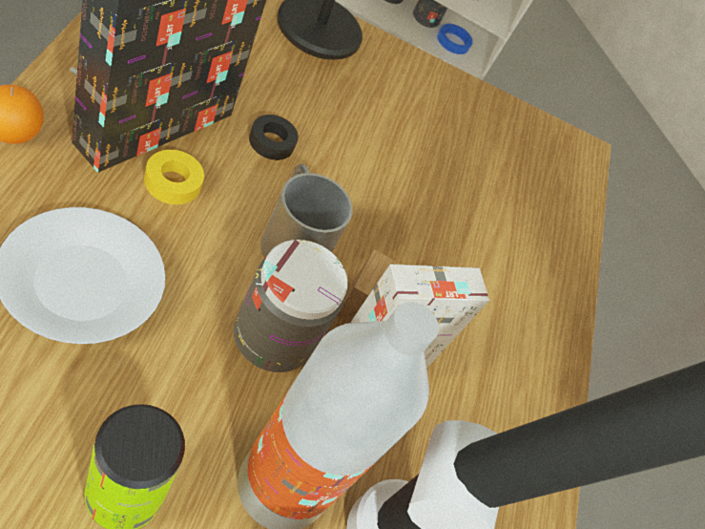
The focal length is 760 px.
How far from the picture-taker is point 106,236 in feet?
2.568

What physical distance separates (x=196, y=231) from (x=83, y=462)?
281mm

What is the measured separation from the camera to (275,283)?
0.685 meters

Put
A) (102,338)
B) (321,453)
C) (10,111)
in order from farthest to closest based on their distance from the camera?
(10,111) → (102,338) → (321,453)

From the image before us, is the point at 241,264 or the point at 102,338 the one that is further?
the point at 241,264

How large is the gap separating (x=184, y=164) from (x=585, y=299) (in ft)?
1.748

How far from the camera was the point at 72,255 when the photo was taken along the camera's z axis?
76.5 centimetres

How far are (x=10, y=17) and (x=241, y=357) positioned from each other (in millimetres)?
1775

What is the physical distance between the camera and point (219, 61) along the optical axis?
0.842 meters

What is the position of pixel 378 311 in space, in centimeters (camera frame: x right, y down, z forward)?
(2.3, 4.3, 68.6)

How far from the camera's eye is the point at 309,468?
1.866 ft

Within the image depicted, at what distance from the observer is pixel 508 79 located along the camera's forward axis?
2.778m

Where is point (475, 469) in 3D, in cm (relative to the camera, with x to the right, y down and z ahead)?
(9.0, 15.0, 55.6)

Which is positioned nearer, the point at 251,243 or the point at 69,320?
the point at 69,320

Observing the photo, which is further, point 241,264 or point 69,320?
point 241,264

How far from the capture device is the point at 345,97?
41.22 inches

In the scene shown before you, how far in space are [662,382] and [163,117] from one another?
60.6cm

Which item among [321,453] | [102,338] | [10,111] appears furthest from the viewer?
[10,111]

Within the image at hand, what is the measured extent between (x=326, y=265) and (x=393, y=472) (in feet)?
0.721

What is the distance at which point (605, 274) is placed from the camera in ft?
7.781

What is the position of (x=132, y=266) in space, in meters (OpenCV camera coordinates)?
(-0.226, 0.002, 0.777)

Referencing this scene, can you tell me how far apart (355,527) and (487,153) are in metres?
0.594

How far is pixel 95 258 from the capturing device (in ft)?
2.533
